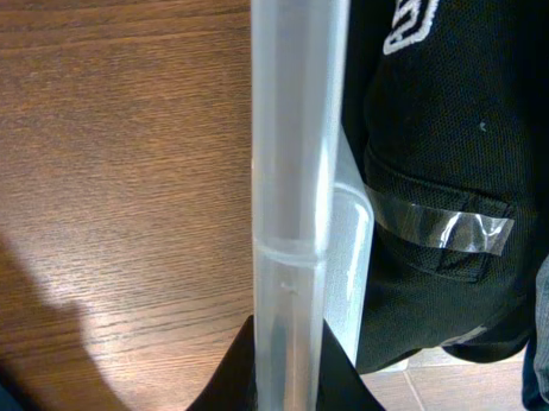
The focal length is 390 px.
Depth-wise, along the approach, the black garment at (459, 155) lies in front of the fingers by 5.2 centimetres.
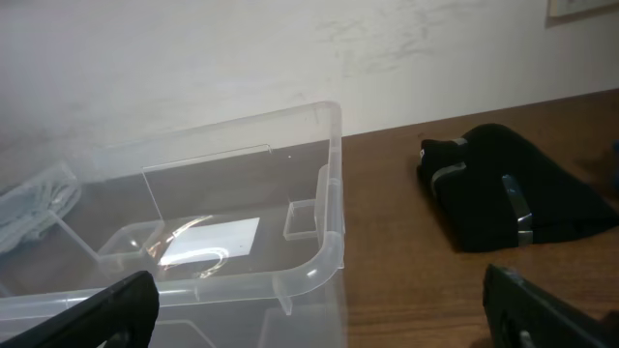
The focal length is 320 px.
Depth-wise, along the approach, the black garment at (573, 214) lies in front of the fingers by 17.3 centimetres.
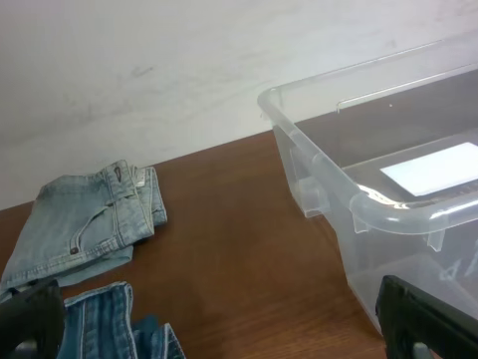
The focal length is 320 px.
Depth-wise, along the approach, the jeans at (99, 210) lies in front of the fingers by 33.3 centimetres.
